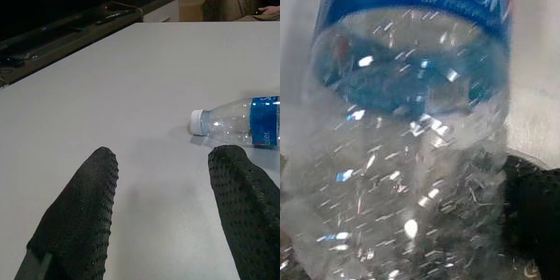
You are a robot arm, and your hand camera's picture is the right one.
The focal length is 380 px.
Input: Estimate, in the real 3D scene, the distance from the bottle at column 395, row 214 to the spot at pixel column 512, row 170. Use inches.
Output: 1.4 inches
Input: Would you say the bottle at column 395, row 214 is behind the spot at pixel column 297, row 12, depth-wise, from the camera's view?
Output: Nope
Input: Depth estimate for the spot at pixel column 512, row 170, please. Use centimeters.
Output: 9.7 centimeters
